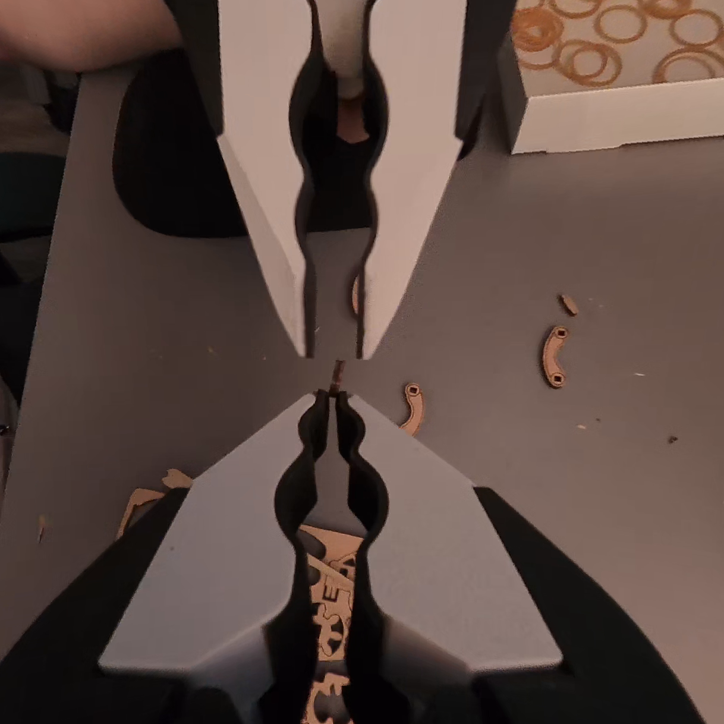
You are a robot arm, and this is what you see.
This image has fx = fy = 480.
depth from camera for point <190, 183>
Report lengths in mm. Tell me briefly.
In this image, the depth of point <190, 183> is roughly 266mm.
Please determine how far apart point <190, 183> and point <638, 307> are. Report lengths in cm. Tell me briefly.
distance from point <190, 183> to point <638, 307> is roughly 23cm
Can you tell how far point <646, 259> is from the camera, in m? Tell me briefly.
The distance between the lens and point <646, 259> is 0.26m.
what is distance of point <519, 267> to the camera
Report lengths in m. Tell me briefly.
Point <519, 267> has a depth from the camera of 0.26m.
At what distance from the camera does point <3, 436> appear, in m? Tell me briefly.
The distance between the lens and point <3, 436> is 0.34m.
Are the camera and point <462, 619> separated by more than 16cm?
no
